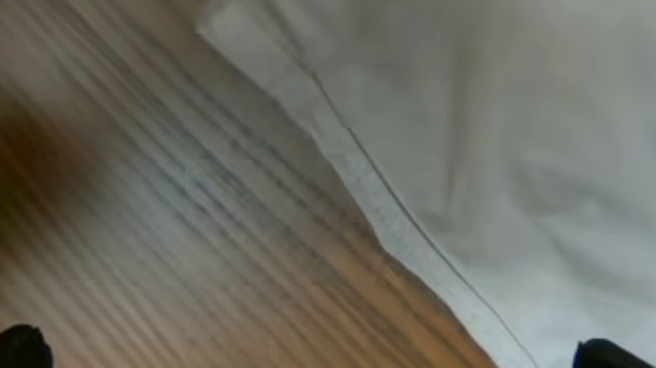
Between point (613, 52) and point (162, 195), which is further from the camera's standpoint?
point (162, 195)

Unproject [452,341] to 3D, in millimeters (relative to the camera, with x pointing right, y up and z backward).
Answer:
(40, -51, -212)

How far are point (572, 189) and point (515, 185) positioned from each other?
0.053 feet

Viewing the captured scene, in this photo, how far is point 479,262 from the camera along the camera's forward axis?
200mm

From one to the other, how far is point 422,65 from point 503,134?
0.101 ft

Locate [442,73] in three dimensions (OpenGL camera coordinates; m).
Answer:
(0.032, 0.031, -0.179)

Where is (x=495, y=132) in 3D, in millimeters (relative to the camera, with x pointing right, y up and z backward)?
(48, 15, -184)

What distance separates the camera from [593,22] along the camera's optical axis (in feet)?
0.556

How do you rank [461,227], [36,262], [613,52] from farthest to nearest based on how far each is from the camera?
[36,262]
[461,227]
[613,52]

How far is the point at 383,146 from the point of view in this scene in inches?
7.46

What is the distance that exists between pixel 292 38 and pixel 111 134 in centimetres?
6.5

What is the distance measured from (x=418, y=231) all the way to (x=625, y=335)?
0.239 feet

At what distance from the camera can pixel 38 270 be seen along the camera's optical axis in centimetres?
22.0

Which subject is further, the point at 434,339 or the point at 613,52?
the point at 434,339

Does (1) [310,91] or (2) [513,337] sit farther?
(2) [513,337]

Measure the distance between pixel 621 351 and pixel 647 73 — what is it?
108 millimetres

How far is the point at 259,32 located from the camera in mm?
181

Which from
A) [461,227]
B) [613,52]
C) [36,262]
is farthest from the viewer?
[36,262]

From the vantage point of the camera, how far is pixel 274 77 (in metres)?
0.185

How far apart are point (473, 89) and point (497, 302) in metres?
0.069

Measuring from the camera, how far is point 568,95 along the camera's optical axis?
7.00 inches

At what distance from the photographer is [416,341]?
21.3cm

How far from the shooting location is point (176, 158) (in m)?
0.198
